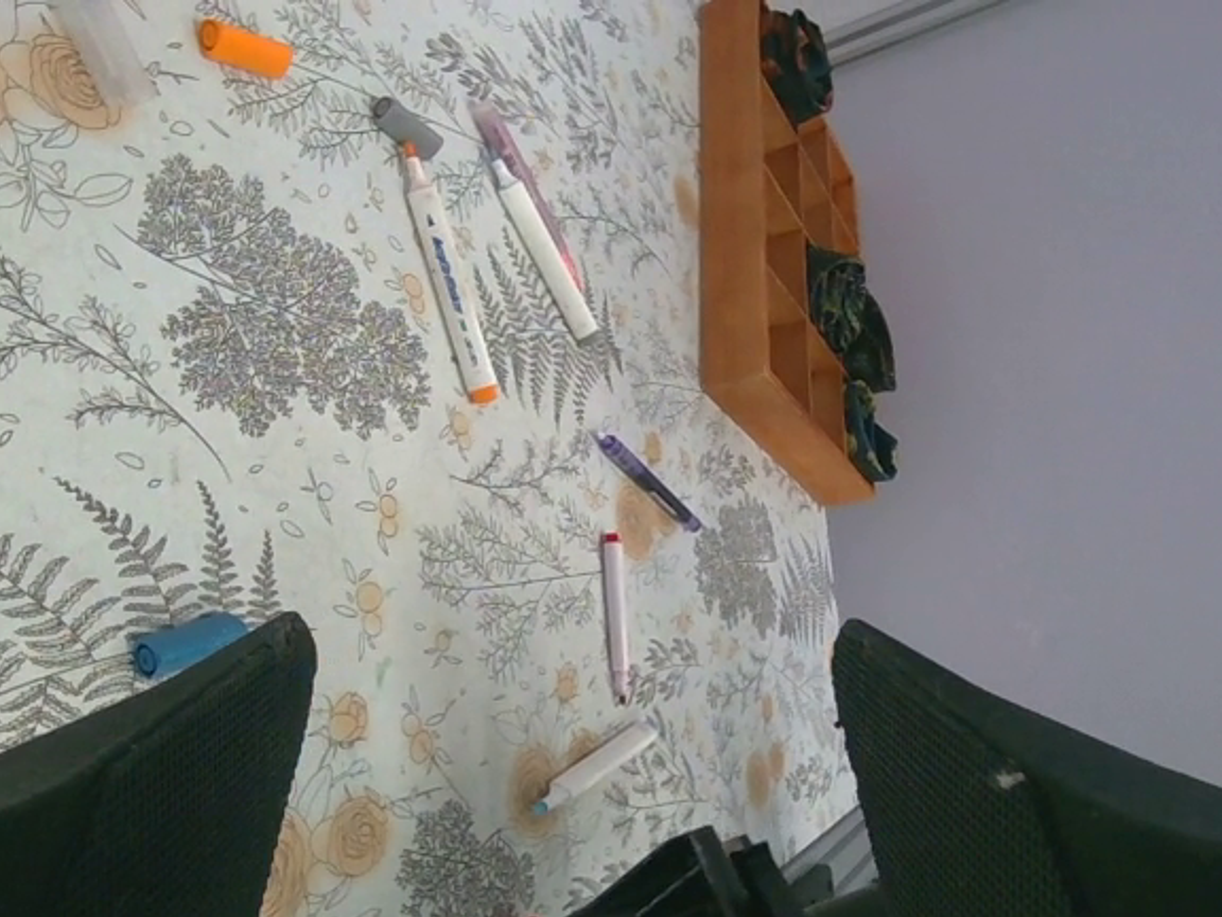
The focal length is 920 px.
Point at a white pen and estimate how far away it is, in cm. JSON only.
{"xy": [419, 189], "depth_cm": 37.8}
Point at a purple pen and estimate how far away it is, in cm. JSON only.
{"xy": [614, 446], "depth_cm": 49.2}
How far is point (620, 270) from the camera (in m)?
0.544
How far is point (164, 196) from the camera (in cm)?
28.0
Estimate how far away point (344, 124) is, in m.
0.354
